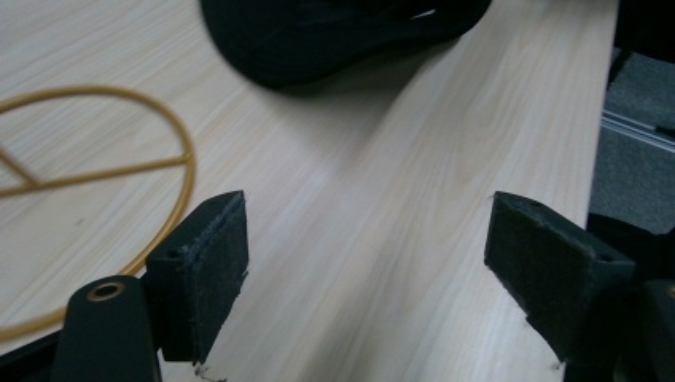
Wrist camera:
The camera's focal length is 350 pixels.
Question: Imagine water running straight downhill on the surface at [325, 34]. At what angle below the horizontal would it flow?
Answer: 10 degrees.

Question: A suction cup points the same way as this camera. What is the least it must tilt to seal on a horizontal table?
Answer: 34 degrees.

